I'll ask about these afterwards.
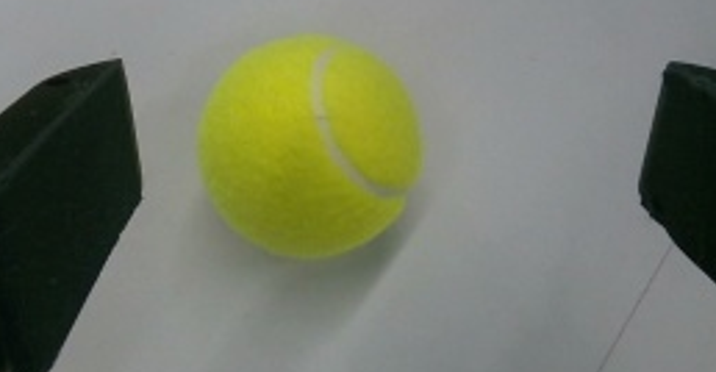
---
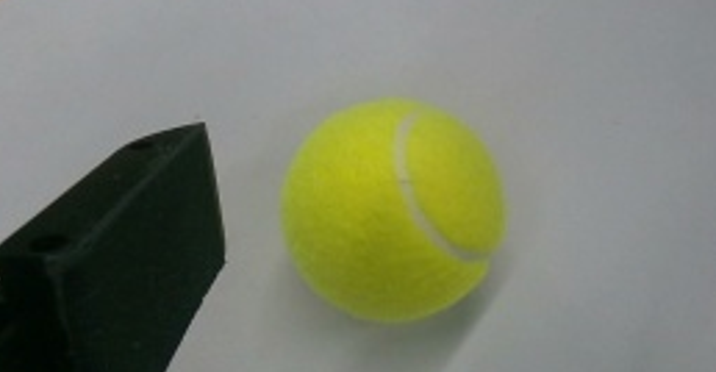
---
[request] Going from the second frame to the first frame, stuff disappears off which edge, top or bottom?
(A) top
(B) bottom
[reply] A
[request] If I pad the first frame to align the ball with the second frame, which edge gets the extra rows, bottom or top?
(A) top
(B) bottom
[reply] A
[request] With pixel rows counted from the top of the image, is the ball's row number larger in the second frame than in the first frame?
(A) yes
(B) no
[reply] A
